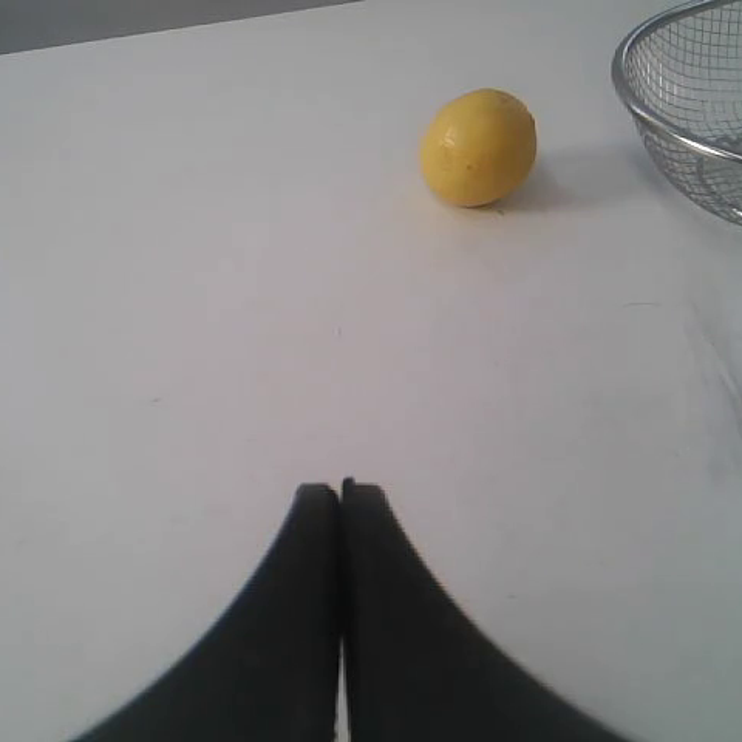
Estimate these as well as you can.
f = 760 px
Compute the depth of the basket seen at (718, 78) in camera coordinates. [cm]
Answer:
43.9 cm
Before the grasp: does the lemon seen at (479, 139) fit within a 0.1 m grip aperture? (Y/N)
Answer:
Y
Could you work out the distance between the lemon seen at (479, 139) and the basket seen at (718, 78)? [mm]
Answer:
171 mm
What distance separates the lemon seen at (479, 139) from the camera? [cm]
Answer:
37.2 cm
